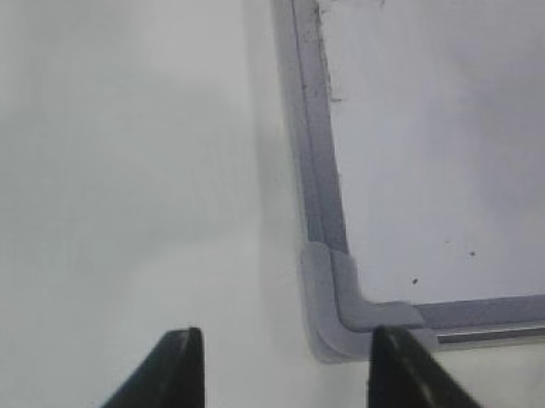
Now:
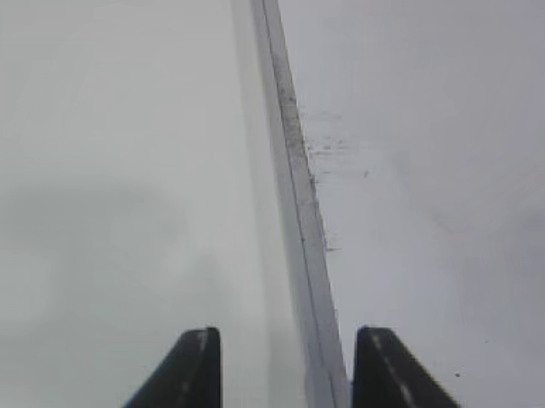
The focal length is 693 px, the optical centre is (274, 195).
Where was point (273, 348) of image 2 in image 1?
[266, 214]
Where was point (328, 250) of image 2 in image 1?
[333, 101]
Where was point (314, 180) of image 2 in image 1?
[319, 8]
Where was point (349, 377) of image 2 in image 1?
[352, 254]
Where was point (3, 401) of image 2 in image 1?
out of view
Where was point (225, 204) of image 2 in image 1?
[210, 35]
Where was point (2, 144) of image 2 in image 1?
out of view
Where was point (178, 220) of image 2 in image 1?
[154, 55]
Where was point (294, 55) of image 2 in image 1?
out of view
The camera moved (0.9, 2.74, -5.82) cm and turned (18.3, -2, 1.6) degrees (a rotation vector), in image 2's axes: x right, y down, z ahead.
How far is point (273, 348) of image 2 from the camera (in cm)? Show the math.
In image 1: (266, 214)
Lens distortion: small
Without the rotation = (266, 214) rotated by (-18.3, 2, -1.6) degrees = (294, 445)
Shift in y = 445 − 348 = 97 px
Pixels from centre = 445 − 195 = 250 px
Depth = (focal length × move down − pixels from centre × move ahead) / shift = (693 × 2.74 − 250 × (-5.82)) / 97 = (1898.82 − (-1455)) / 97 = 3353.82 / 97 = 34.6 cm
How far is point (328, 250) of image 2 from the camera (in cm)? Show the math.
In image 1: (333, 101)
Lens distortion: small
Without the rotation = (333, 101) rotated by (-18.3, 2, -1.6) degrees = (359, 322)
Shift in y = 322 − 250 = 72 px
Pixels from centre = 322 − 195 = 127 px
Depth = (focal length × move down − pixels from centre × move ahead) / shift = (693 × 2.74 − 127 × (-5.82)) / 72 = (1898.82 − (-739.14)) / 72 = 2637.96 / 72 = 36.6 cm
